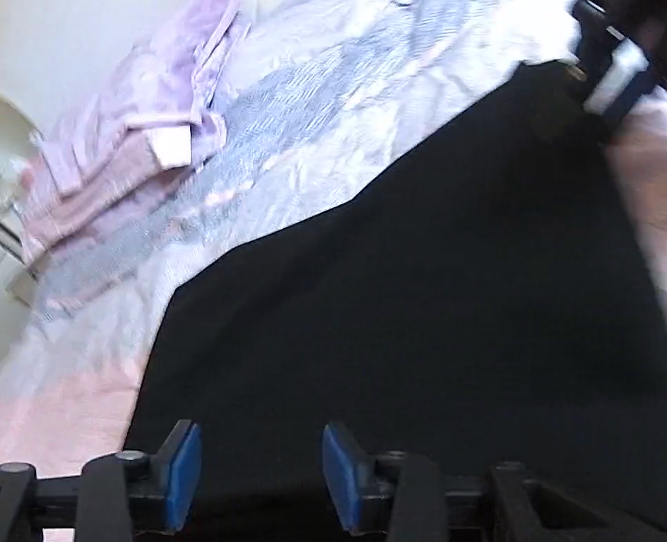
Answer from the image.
Q: What is the depth value of the spot at pixel (148, 495)? Use a full sentence.
A: The depth of the spot at pixel (148, 495) is 3.4 in.
Q: depth from camera for the spot at pixel (334, 92)
Use a full sentence.
A: The camera depth at the spot at pixel (334, 92) is 27.7 in.
Q: Looking at this photo, is the spot at pixel (423, 502) farther from the camera than the spot at pixel (119, 100)? Answer yes or no.
A: no
